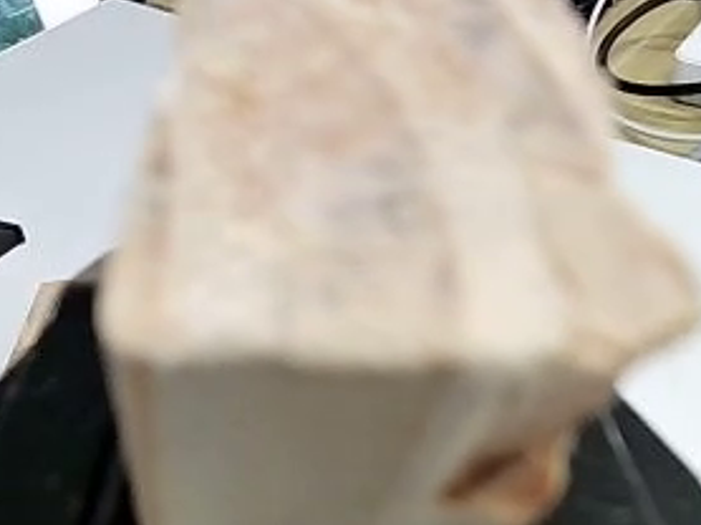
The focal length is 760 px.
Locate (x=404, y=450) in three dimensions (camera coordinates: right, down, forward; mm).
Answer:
(4, 14, 58)

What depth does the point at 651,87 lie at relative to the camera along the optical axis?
365 millimetres

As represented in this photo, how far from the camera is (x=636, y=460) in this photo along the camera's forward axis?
6.8 centimetres

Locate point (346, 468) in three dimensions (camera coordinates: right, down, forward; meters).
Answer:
(0.000, 0.015, 0.058)

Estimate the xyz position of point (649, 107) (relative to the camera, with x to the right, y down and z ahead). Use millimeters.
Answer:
(140, -74, 366)

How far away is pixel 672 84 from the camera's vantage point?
0.373 meters

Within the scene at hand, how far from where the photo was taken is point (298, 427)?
0.056 m

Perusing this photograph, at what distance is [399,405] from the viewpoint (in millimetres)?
55

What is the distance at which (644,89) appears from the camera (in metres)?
0.367

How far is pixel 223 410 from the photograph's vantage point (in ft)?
0.180

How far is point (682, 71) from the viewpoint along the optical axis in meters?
0.375

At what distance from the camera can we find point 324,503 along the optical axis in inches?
2.37
